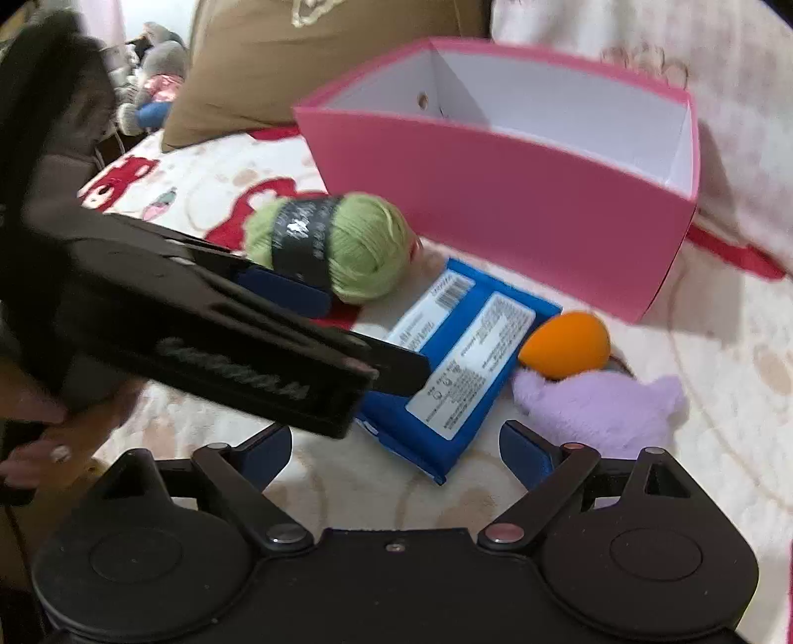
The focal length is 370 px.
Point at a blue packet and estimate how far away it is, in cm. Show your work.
Location: (472, 323)
Edge pixels: (395, 325), (497, 394)
Size in the image = √((497 - 395)² + (394 - 325)²) = 123 px
Real size ≈ 7.0 cm
Distance = focal length × real size / size in the image = 370 × 7.0 / 123 = 21.1 cm
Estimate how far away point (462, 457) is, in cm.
18.5
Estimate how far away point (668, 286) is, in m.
0.212
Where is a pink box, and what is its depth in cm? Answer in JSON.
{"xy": [551, 166], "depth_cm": 15.9}
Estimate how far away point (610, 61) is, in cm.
22.6
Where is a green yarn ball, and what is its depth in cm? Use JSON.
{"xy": [372, 240], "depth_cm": 21.3}
